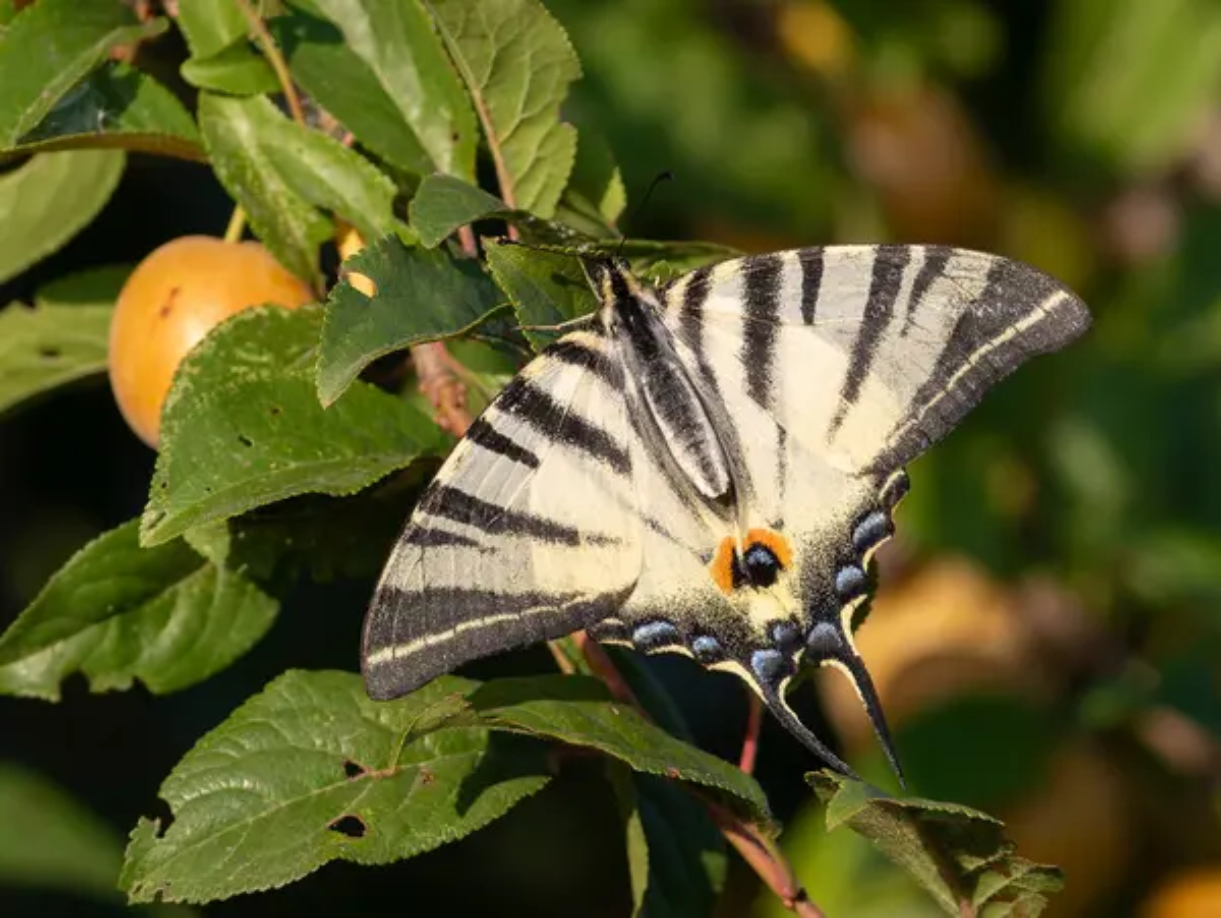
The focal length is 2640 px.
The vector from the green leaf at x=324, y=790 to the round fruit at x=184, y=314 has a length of 4 centimetres.
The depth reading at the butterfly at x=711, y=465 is 24 centimetres.
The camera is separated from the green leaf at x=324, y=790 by 22 centimetres.
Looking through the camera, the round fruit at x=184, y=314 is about 24 centimetres away.
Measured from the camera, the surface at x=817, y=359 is 24 centimetres away.
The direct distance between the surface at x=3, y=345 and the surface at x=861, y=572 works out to 8 centimetres.
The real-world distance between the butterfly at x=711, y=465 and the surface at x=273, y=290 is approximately 4 centimetres.
